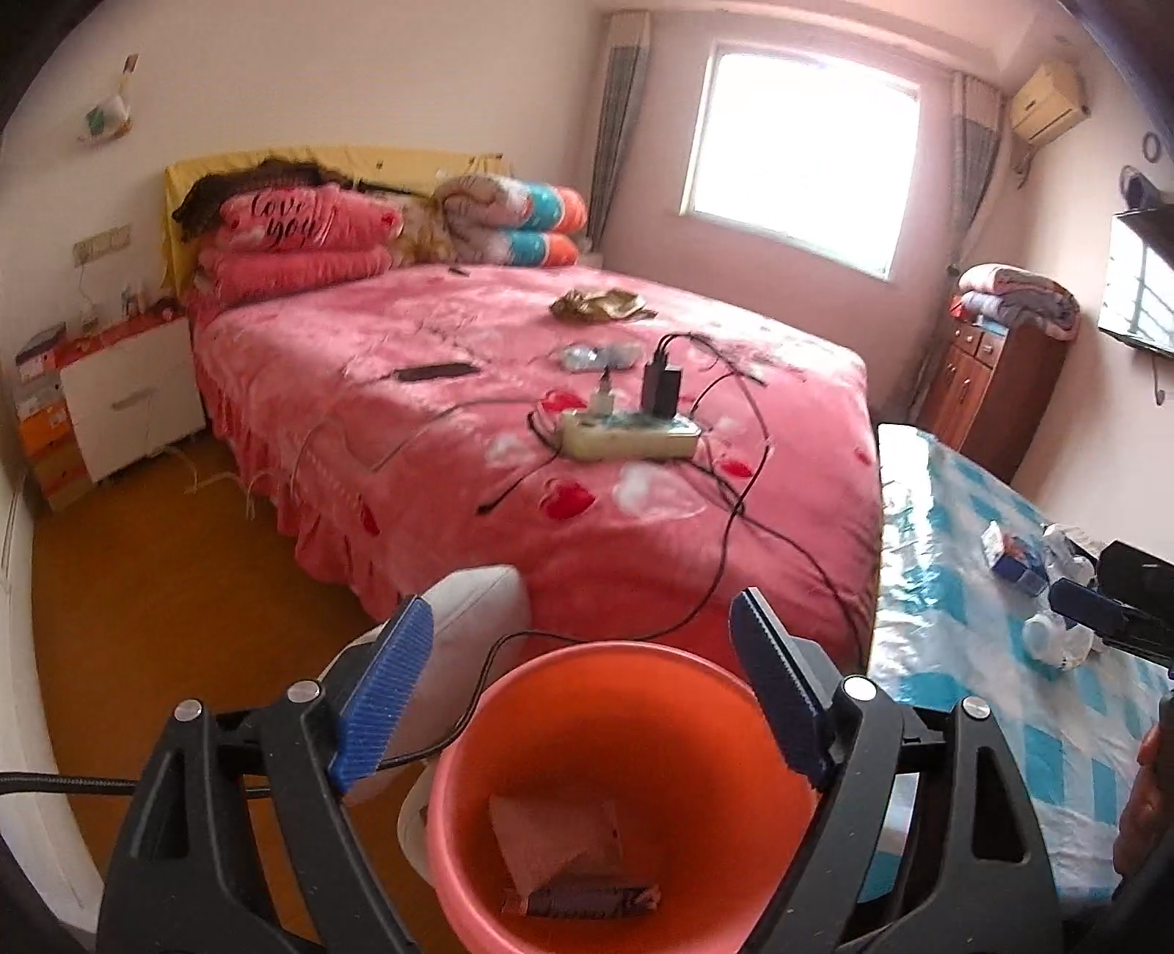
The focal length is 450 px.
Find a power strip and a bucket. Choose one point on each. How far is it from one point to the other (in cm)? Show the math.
Power strip: at (621, 435), depth ≈ 51.8 cm
Bucket: at (642, 726), depth ≈ 30.1 cm
Gap in the image plane ≈ 23.8 cm
Depth gap = 51.8 - 30.1 = 21.7 cm
Straight-line distance = sqrt(gap in the image plane^2 + depth gap^2) = sqrt(23.8^2 + 21.7^2) = 32.2 cm
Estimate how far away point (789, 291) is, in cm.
239.4
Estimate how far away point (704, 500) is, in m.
0.46
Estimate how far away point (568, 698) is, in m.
0.28
